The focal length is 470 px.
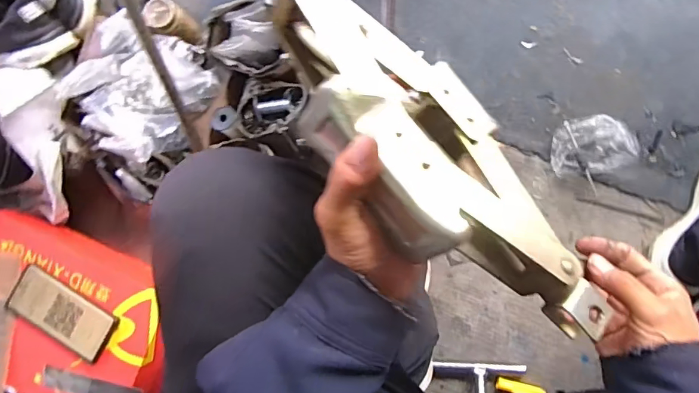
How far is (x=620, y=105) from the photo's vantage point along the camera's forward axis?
27.04 inches

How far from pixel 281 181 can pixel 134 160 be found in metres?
0.371

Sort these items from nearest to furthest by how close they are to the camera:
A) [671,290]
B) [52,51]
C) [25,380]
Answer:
[671,290] → [25,380] → [52,51]

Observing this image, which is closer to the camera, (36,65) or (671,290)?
(671,290)

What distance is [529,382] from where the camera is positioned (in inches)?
26.55

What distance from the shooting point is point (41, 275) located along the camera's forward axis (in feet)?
2.125

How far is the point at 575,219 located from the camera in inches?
27.63

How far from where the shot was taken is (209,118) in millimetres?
706

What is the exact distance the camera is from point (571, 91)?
2.285ft

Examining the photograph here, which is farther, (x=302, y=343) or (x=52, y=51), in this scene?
(x=52, y=51)

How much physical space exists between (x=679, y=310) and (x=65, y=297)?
2.279 ft

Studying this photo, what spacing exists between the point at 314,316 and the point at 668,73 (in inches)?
26.55

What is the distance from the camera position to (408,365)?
0.590m

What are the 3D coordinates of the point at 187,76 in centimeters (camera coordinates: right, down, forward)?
(-22.3, -16.5, 65.5)

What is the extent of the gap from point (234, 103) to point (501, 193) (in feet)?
1.621

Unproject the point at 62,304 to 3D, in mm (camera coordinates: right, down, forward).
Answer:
(-385, 145, 638)

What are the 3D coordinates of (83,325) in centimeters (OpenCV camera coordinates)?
(-35.5, 17.3, 63.5)

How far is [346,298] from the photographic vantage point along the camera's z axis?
29.9 cm

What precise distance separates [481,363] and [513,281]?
0.418 meters

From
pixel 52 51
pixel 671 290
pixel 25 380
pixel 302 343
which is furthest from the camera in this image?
pixel 52 51

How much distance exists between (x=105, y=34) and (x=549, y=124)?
2.138ft

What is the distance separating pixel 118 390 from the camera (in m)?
0.631

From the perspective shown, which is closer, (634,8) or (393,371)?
(393,371)
